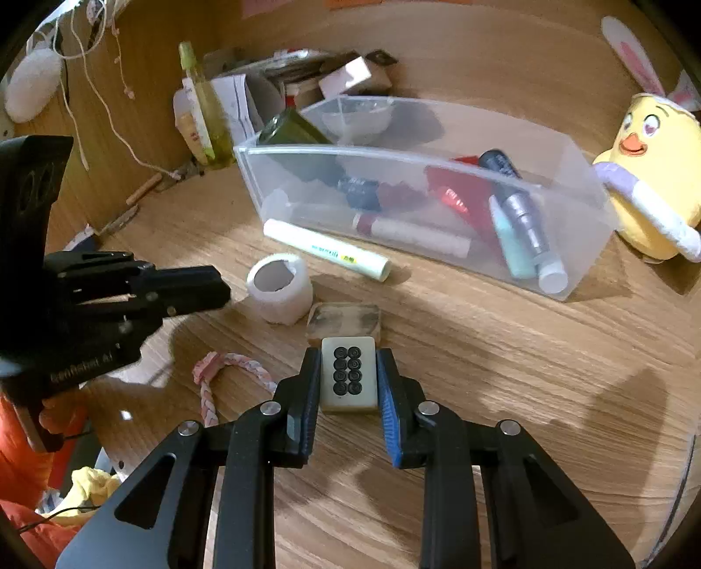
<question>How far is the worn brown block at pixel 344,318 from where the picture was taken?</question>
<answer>5.7 in</answer>
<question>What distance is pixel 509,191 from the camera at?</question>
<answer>4.3 in</answer>
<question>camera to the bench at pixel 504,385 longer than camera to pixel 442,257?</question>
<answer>no</answer>
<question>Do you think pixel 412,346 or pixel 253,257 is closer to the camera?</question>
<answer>pixel 412,346</answer>
